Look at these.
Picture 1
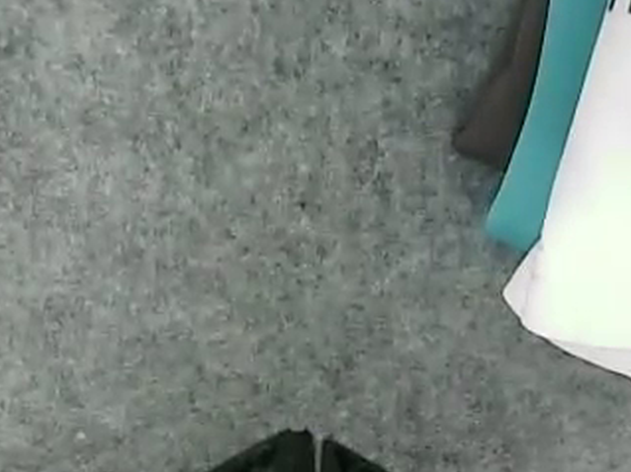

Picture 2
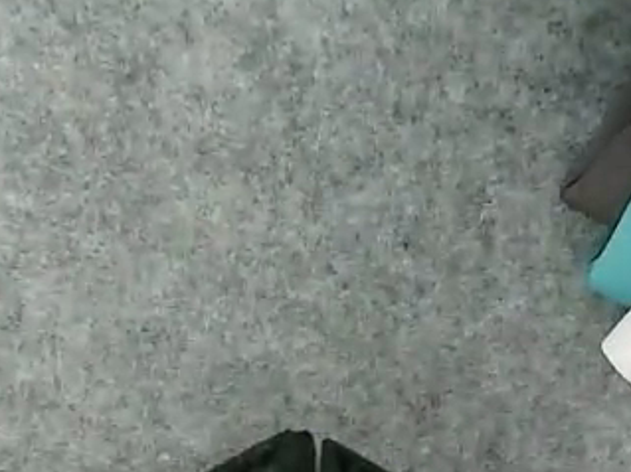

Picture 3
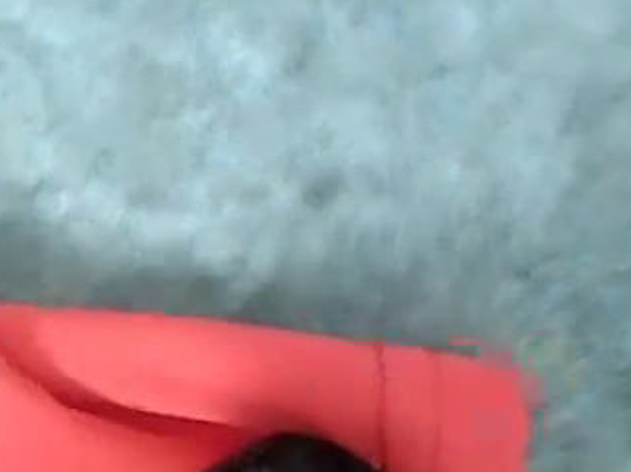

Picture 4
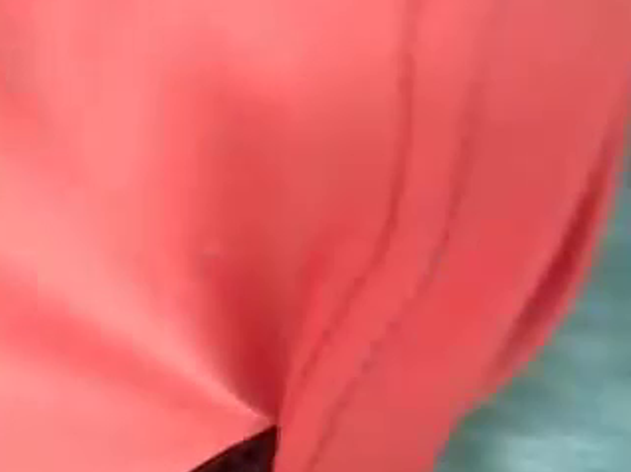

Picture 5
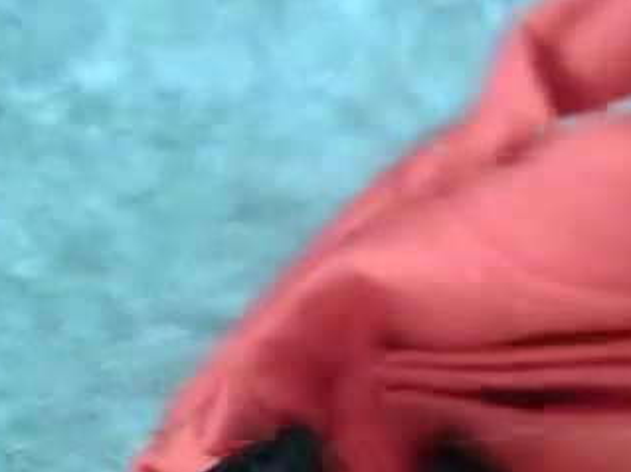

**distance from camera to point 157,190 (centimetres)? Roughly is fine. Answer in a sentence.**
The depth of point 157,190 is 11 cm.

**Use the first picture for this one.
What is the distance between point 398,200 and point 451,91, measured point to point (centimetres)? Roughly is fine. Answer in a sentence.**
The 3D distance between point 398,200 and point 451,91 comes to 3 cm.

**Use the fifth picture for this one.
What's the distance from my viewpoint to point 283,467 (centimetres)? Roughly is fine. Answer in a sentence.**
In camera coordinates, point 283,467 has a depth of 12 cm.

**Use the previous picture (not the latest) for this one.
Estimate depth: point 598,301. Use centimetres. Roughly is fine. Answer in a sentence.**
From the lens, point 598,301 is about 10 cm away.

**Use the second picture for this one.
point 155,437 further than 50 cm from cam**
nope

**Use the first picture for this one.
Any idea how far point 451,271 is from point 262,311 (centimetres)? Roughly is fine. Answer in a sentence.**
The Euclidean distance from point 451,271 to point 262,311 measures 5 cm.

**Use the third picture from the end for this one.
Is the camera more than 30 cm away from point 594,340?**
nope

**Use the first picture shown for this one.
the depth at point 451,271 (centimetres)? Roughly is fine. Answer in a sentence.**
The camera sees point 451,271 at a depth of 23 cm.

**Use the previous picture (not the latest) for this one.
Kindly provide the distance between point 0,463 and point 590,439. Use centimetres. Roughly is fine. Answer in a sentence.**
The distance of point 0,463 from point 590,439 is about 9 cm.

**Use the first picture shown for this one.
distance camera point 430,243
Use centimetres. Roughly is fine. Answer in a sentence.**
The depth of point 430,243 is 22 cm.

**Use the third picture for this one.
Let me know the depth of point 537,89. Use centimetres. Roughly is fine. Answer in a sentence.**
Along the camera's viewing axis, point 537,89 is 11 cm out.

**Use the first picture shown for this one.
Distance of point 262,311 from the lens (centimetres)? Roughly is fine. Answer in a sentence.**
Point 262,311 is at a depth of 23 cm.

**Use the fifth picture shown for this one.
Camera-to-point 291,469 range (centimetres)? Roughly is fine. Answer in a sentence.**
Measured from the camera, point 291,469 is 12 cm away.

